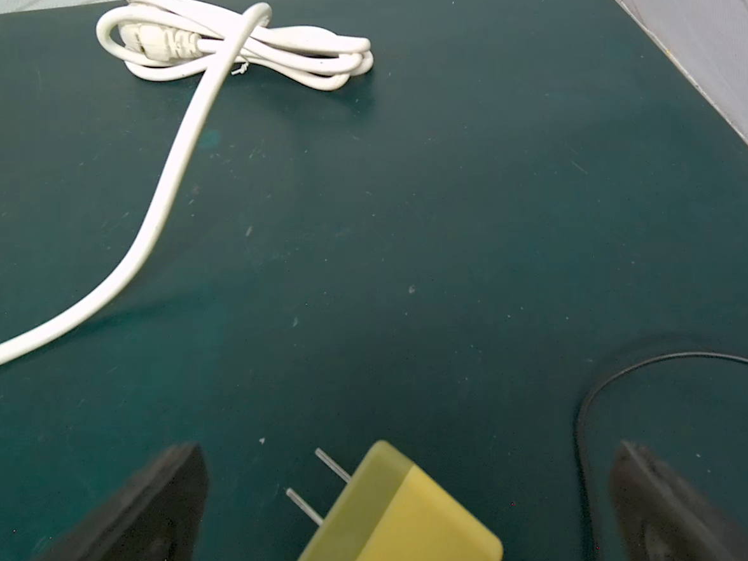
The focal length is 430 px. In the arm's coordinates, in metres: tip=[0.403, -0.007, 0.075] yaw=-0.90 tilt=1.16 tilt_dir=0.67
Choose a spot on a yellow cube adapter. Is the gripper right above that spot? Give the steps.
Yellow cube adapter: at (396, 556)
Going straight down, the gripper lands at: (394, 505)
Gap right in the image ≈ 0.001 m
Gap up in the image ≈ -0.011 m
Image right, in the arm's axes = (cos(yaw), sin(yaw)) = (cos(-0.90), sin(-0.90)) = (0.622, -0.783)
Image up, in the arm's axes = (-sin(yaw), cos(yaw)) = (0.783, 0.622)
Move = gap right · image right + gap up · image up = 0.001 · (0.622, -0.783) + (-0.011) · (0.783, 0.622) = (-0.008, -0.008) m
Goal = tip + move = (0.403, -0.007) + (-0.008, -0.008) = (0.395, -0.015) m
Length of the move = √((-0.008)² + (-0.008)²) = 0.011 m
Lined up (within 0.02 m)? 0.011 < 0.02, so yes
